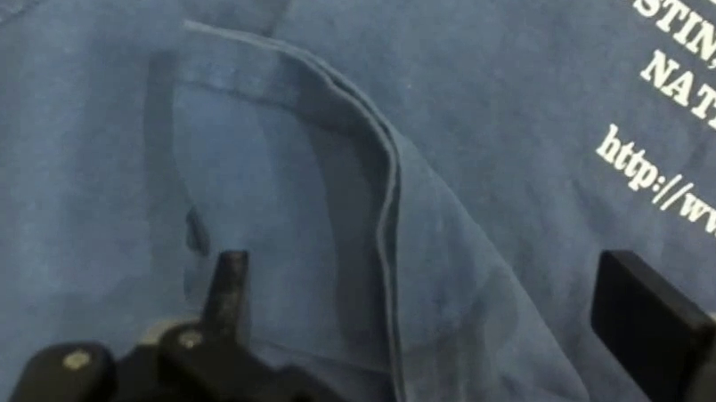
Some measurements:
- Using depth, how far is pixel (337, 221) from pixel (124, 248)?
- 69 millimetres
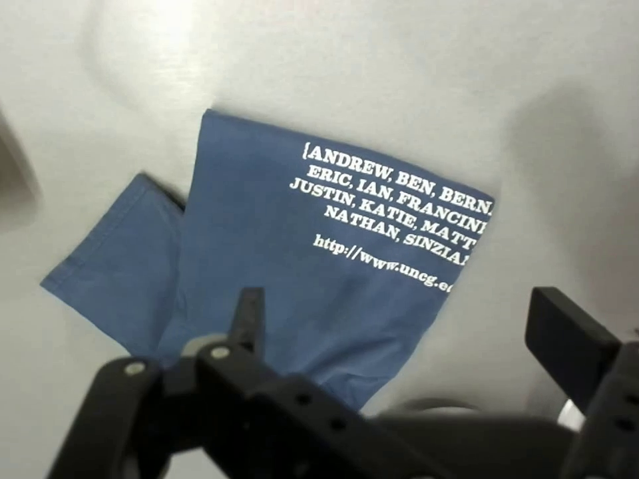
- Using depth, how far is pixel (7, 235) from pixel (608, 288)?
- 550 millimetres
